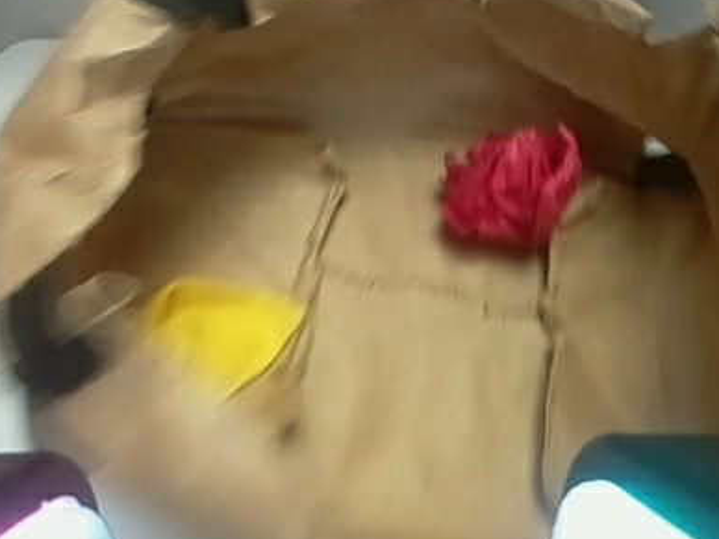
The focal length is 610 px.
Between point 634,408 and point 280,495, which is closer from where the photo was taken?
point 280,495

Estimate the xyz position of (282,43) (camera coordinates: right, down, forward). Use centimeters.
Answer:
(-3.3, -9.9, 26.5)

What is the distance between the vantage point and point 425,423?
25.7cm

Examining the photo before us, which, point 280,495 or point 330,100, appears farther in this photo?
point 330,100

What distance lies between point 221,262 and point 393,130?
0.347 feet

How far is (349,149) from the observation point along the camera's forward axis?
0.972 feet

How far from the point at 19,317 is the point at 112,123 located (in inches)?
2.67

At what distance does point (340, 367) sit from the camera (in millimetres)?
261

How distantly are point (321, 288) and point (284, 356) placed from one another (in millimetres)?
36

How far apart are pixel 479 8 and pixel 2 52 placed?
0.798 feet

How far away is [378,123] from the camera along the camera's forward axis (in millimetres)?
299

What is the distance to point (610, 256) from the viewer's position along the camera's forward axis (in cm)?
28.8

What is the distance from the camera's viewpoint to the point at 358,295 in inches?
10.77

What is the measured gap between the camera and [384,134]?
30.0cm

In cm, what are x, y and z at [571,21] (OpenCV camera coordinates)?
(8.2, -9.6, 23.8)

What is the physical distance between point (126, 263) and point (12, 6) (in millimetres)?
150

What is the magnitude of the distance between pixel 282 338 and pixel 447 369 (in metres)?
0.072

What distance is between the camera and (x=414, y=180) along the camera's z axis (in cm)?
29.6

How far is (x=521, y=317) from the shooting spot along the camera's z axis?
27.9cm

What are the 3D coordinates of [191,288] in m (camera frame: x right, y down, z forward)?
(-0.072, 0.008, 0.260)

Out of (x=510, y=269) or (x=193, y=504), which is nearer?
(x=193, y=504)
